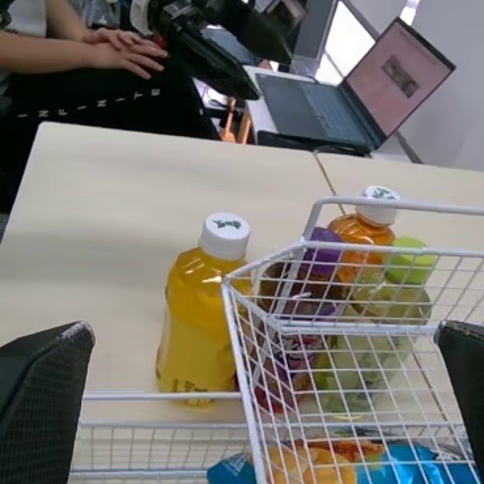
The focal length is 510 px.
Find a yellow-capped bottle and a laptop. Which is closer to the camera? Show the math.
Yellow-capped bottle: at (194, 363), depth ≈ 37.5 cm
Laptop: at (356, 114), depth ≈ 112.7 cm
Depths: 37.5 < 112.7
Closer to the camera: yellow-capped bottle
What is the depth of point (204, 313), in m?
0.34
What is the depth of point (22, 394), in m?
0.07
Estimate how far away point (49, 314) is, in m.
0.45
